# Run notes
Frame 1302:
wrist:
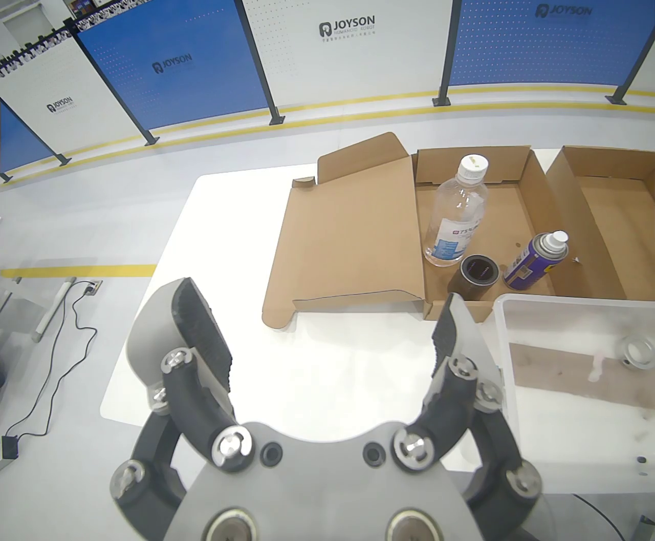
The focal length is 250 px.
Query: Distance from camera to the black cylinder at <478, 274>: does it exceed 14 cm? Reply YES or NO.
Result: YES.
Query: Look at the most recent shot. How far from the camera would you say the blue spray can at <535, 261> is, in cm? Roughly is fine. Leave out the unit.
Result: 31
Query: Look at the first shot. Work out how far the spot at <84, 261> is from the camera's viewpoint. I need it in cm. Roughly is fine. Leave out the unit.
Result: 179
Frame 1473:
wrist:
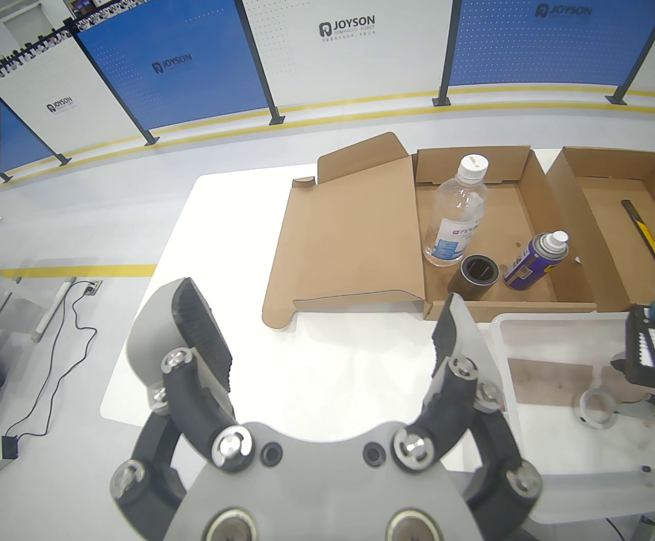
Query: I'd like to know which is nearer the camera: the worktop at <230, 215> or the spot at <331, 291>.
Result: spot at <331, 291>
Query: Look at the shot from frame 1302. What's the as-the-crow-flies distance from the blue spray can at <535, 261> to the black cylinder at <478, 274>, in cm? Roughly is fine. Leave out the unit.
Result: 7
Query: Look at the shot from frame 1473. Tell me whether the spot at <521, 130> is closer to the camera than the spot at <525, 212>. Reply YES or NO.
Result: NO.
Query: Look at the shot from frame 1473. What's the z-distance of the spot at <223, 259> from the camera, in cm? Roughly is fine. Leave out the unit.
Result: 51
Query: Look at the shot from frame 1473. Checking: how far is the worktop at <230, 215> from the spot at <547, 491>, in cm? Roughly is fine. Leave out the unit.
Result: 71
